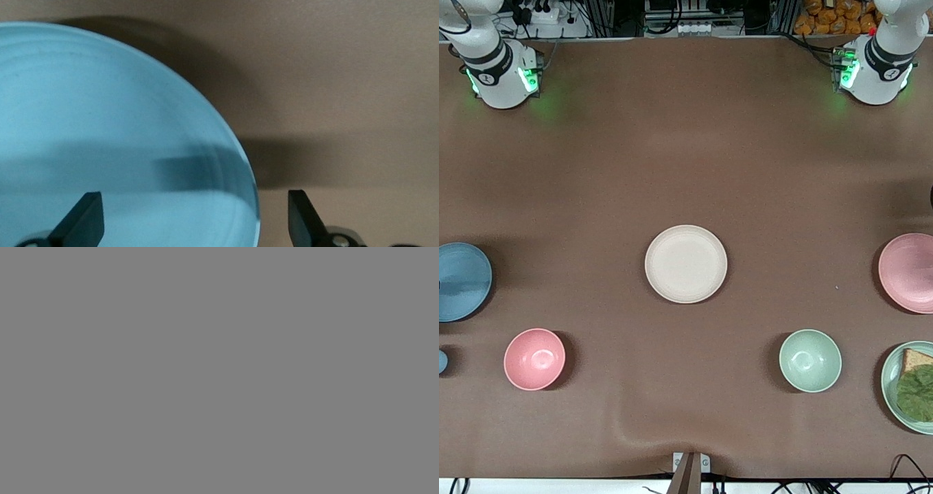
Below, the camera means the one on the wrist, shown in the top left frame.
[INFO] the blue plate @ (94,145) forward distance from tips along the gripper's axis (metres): 0.010
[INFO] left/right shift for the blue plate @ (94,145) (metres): 0.056 left
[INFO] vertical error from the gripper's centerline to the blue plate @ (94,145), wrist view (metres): 0.024 up
